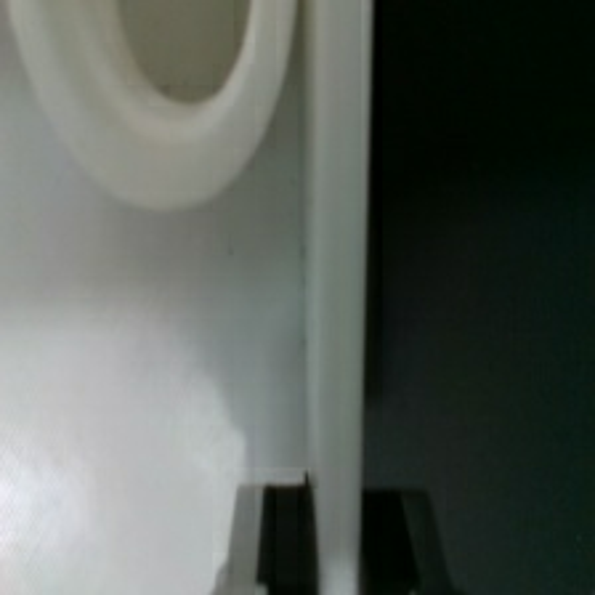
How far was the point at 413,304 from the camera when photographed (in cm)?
11.6

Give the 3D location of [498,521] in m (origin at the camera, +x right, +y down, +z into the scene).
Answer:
(0.062, 0.041, 0.134)

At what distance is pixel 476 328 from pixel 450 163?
2.9cm

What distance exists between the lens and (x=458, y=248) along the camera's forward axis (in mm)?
114

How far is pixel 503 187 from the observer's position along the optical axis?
0.112 m

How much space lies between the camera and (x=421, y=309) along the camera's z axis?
0.384 feet

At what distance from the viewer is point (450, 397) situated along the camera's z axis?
123mm

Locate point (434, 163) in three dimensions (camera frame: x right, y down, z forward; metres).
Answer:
(0.035, -0.019, 0.110)

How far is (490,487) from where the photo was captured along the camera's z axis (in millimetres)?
131

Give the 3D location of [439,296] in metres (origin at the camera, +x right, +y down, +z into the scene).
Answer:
(0.038, 0.001, 0.117)

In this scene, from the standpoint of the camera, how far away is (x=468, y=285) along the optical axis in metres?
0.117

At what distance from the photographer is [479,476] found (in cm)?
13.0

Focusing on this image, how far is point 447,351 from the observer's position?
0.395 feet
